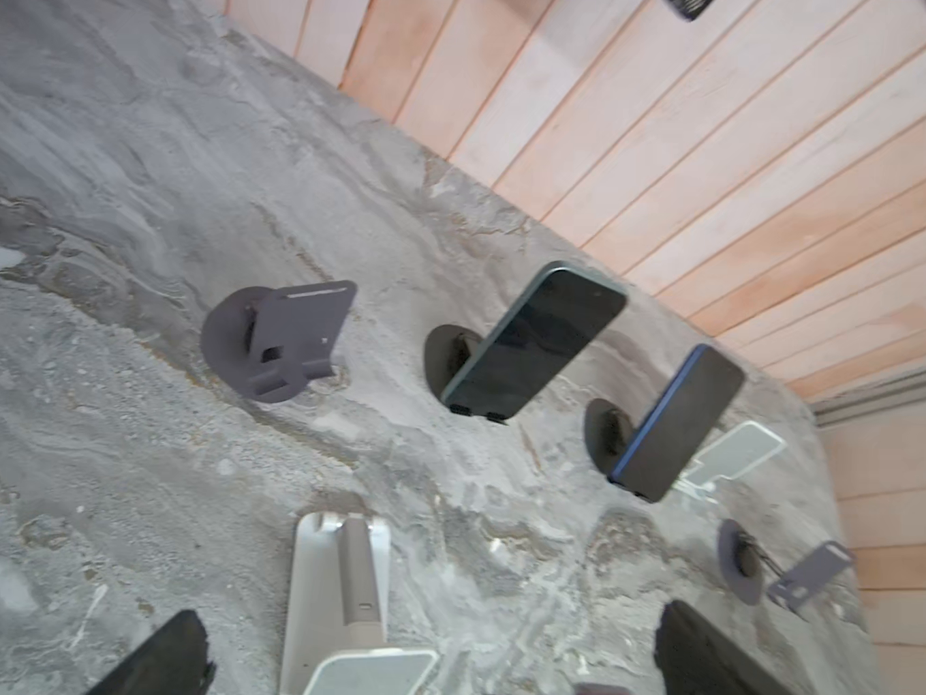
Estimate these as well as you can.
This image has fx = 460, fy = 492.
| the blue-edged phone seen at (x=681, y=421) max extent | 15cm |
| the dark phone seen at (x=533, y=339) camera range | 32cm |
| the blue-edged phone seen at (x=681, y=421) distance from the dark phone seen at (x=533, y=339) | 21cm |
